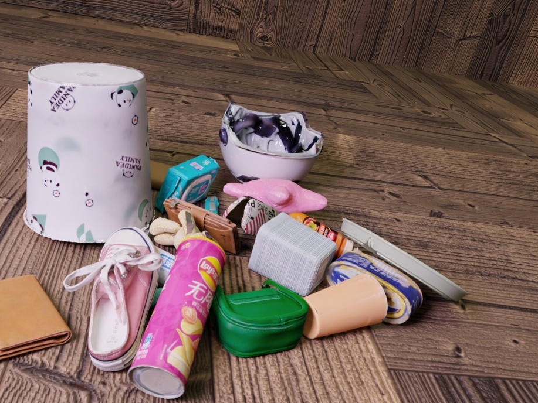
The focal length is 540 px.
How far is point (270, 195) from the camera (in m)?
1.032
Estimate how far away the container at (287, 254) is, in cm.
89.3
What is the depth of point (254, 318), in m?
0.725
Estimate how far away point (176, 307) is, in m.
0.653
